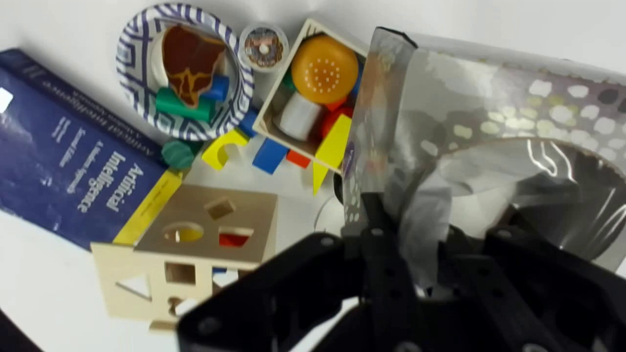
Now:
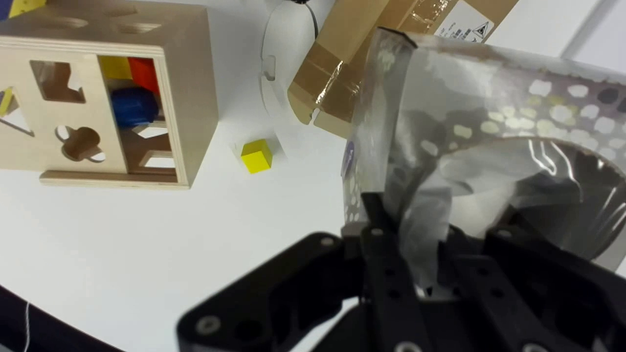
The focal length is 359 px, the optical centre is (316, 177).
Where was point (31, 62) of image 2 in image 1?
[165, 262]
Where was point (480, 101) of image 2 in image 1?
moved
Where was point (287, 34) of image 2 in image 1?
[335, 216]
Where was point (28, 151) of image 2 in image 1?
[144, 309]
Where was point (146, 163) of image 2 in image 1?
hidden
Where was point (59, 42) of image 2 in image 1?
[190, 256]
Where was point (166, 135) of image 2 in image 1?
hidden
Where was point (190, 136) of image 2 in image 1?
hidden
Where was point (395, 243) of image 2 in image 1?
on the gripper
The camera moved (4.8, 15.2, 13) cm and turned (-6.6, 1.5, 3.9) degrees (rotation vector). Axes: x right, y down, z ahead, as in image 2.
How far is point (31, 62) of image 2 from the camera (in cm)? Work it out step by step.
Same point in image 1: (165, 262)
Lens distortion: small
Without the rotation = (165, 262) rotated by (6.6, -1.5, -3.9) degrees = (162, 230)
Shift in y = 230 − 62 = 168 px
Pixels from centre = 230 − 177 = 53 px
Depth = (focal length × move down − pixels from centre × move ahead) / shift = (359 × 15.2 − 53 × 13) / 168 = (5456.8 − 689) / 168 = 4767.8 / 168 = 28.4 cm
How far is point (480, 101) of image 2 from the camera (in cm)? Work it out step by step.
Same point in image 1: it moved, so can't triangulate
Depth ≈ 12.9 cm
